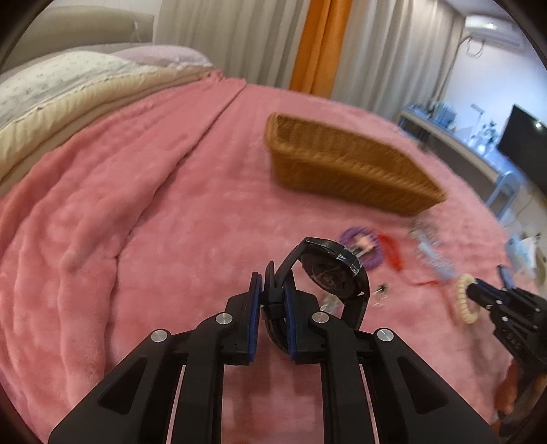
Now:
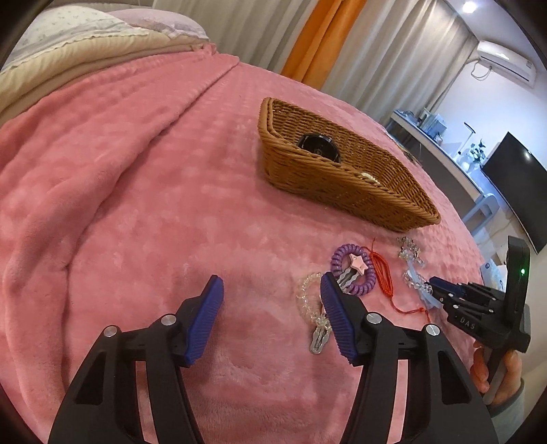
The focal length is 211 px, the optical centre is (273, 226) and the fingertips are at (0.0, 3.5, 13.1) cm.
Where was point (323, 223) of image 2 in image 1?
[332, 212]
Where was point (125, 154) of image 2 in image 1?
[158, 173]
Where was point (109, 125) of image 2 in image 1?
[139, 153]
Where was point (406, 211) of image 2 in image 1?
[411, 194]
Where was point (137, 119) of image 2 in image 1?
[163, 147]
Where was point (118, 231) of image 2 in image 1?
[158, 230]
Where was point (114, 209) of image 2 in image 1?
[152, 216]
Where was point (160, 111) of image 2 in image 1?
[181, 138]
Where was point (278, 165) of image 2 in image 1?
[287, 169]
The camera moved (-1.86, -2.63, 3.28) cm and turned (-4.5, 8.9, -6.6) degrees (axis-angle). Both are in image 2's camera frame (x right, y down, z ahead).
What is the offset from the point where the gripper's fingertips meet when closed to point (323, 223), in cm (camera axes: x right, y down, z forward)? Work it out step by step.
Same point in image 1: (332, 212)
Lens distortion: small
Without the rotation = (332, 212) rotated by (4.5, -8.9, 6.6) degrees = (300, 201)
Parallax in x = 300 - 323 = -23 px
Pixels from centre = 300 - 273 = 27 px
Depth = (focal length * move right - pixels from centre * move ahead) / parallax = (211 * (-1.86) - 27 * 3.28) / (-23) = (-392.46 - 88.56) / (-23) = -481.02 / (-23) = 20.9 cm
Right of the camera = (x - centre x) * depth / focal length = (323 - 273) * 20.9 / 211 = 5.0 cm
Down from the camera = (y - centre y) * depth / focal length = (223 - 226) * 20.9 / 211 = -0.3 cm
Offset = (right, down, depth) - fingertips = (5.0, -0.3, 20.9) - (0.0, 3.5, 13.1) = (5.0, -3.8, 7.8) cm
Between the fingers? no
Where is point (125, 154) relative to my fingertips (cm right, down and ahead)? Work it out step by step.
Same point in image 1: (158, 173)
Lens distortion: too large to triangulate
Depth: about 13.9 cm
Right of the camera: about -12.5 cm
Down from the camera: about -6.1 cm
Offset = (right, down, depth) - fingertips = (-12.5, -6.1, 13.9) - (0.0, 3.5, 13.1) = (-12.5, -9.6, 0.8) cm
Between the fingers? no
